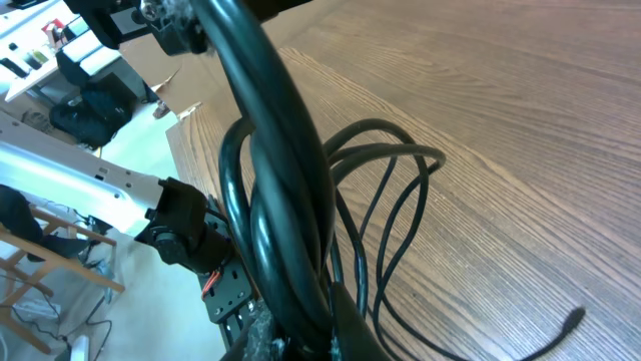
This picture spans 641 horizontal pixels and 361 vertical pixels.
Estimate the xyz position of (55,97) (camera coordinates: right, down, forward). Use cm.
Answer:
(-266.3, -82.3, 326.8)

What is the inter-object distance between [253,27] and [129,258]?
7.339 feet

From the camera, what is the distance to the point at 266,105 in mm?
67

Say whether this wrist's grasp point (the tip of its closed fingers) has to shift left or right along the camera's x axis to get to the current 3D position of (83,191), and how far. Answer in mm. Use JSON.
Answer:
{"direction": "left", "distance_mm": 249}

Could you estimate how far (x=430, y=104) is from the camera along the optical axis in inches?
21.91

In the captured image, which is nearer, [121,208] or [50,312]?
[121,208]

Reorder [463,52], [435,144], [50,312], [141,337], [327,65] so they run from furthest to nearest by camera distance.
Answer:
[50,312] > [141,337] > [327,65] > [463,52] > [435,144]

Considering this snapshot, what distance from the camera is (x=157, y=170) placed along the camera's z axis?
2501mm

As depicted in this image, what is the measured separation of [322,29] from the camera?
0.91 m

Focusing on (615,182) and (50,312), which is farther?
(50,312)

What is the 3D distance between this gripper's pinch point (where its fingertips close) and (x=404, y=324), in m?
0.31

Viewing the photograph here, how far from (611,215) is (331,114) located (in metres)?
0.45

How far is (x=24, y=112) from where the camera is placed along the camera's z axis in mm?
3196

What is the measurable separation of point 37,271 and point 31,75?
2.35 m

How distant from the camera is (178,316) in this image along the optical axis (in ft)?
4.95

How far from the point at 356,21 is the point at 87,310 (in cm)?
203.5

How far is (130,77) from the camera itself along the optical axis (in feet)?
11.28

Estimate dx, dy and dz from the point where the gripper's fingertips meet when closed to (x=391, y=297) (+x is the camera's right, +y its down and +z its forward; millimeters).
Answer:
(87, 105, 288)

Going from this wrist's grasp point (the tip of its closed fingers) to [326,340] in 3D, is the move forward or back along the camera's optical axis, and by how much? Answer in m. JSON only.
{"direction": "back", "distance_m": 0.020}

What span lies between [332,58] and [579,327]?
684mm

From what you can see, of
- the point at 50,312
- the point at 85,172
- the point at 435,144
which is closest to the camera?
the point at 85,172

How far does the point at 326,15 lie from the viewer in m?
0.96

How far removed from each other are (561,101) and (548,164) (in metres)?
0.12

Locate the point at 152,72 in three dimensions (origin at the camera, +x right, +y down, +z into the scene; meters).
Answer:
(-0.430, -0.276, 0.841)

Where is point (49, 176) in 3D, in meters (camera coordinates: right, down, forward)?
(-0.272, -0.002, 0.327)

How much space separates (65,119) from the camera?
126.56 inches

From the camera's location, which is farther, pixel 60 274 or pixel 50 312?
pixel 60 274
